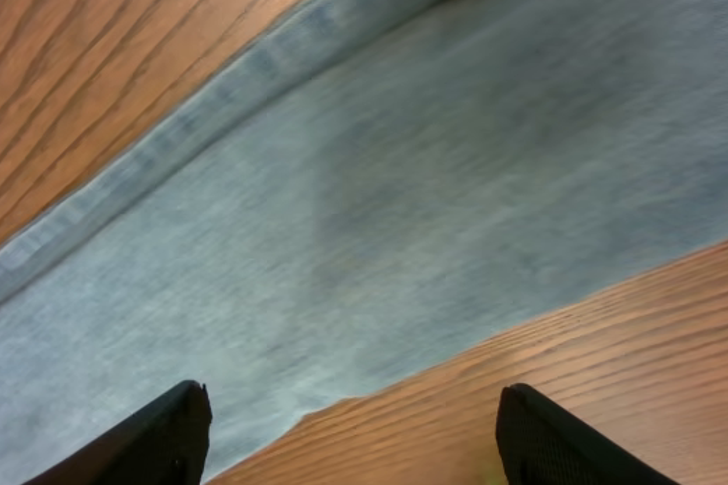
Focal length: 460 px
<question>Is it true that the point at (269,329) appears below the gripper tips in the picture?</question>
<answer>no</answer>
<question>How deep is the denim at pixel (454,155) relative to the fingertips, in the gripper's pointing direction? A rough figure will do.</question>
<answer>4 in</answer>
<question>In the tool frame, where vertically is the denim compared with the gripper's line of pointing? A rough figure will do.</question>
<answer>1 in up</answer>
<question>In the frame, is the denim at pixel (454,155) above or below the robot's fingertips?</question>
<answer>above</answer>
